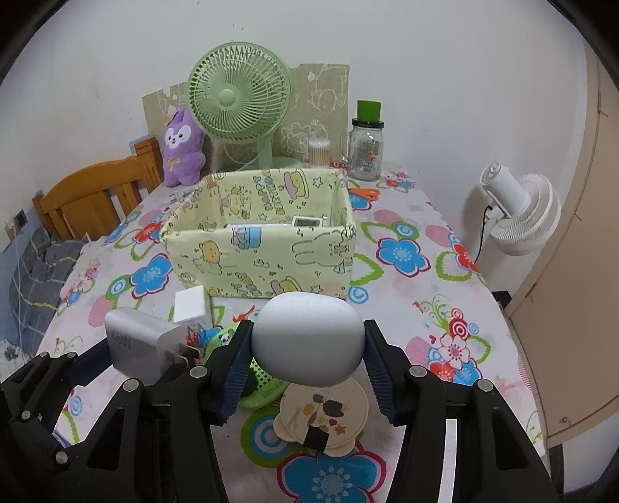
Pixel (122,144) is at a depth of 0.535 metres.
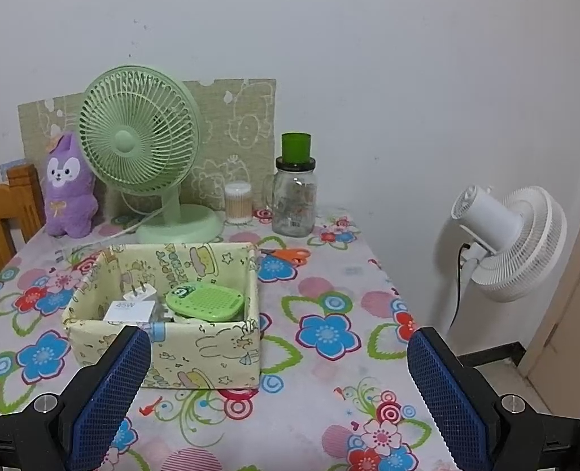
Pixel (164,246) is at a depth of 0.415 metres.
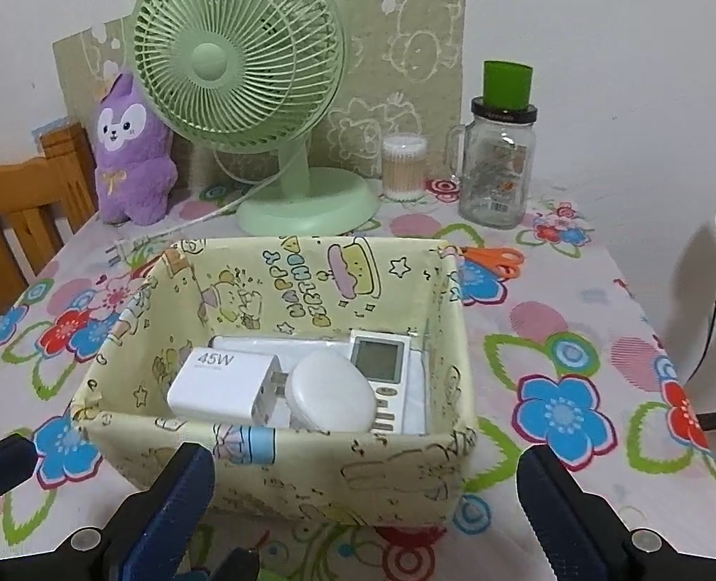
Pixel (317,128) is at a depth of 0.574 metres.
